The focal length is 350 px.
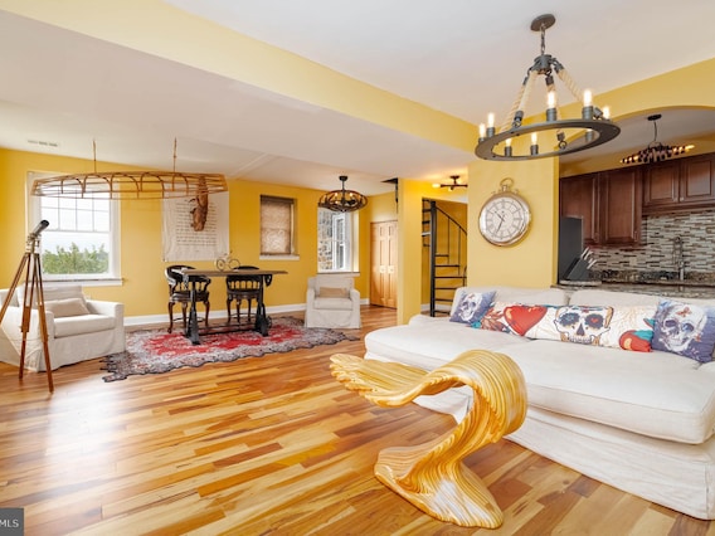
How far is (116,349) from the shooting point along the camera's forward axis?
12.4 ft

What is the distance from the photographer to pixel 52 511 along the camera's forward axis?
143cm

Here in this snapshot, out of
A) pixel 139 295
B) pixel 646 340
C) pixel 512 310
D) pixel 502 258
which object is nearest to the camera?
pixel 646 340

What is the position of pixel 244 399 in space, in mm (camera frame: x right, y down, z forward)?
(-872, 1009, 2681)

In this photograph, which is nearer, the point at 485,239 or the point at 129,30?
the point at 129,30

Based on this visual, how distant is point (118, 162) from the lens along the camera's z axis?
523cm

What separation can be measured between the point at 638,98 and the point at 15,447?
5.09 metres

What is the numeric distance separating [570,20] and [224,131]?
269cm

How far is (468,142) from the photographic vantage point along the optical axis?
400cm

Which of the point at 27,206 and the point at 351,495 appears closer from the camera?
the point at 351,495

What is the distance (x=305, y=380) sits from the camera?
3.14 meters

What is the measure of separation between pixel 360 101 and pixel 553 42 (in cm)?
141

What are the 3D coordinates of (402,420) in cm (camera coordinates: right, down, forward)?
(29, 103, 241)

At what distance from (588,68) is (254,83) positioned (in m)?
2.59

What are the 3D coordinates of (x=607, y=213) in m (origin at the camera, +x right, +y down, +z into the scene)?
(3.28, -0.72, 4.86)

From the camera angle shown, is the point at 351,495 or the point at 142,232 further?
the point at 142,232

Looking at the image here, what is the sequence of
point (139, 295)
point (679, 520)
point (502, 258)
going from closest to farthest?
point (679, 520), point (502, 258), point (139, 295)

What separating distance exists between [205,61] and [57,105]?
4.32ft

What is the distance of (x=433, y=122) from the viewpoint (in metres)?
3.61

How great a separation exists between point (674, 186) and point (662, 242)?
29.5 inches

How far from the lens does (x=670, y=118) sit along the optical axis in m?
3.83

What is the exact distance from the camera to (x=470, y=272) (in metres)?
4.34

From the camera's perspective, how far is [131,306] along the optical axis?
17.8ft
